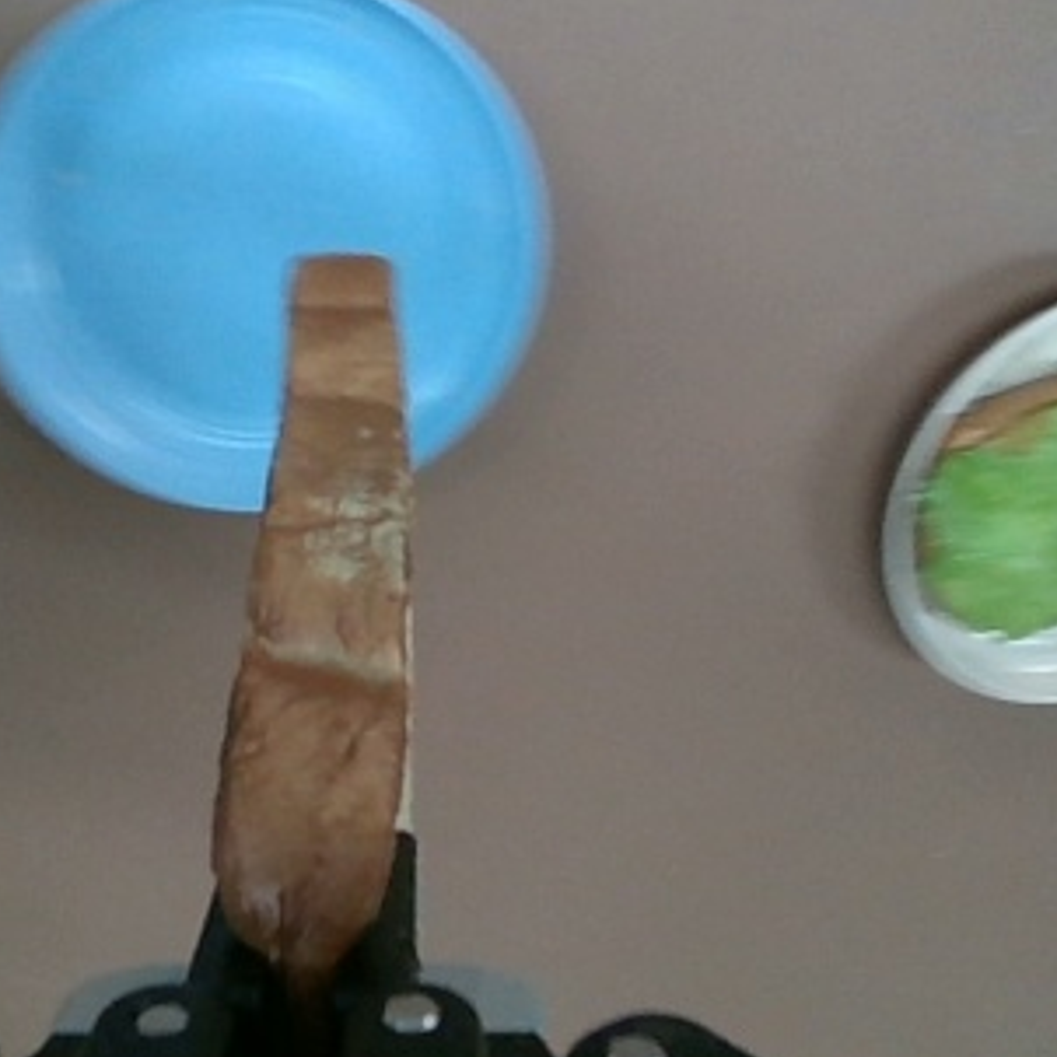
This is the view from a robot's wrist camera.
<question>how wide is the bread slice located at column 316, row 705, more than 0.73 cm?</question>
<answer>yes</answer>
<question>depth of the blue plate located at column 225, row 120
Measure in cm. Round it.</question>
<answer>48</answer>
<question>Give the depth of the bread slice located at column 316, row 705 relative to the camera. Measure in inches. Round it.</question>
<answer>6</answer>
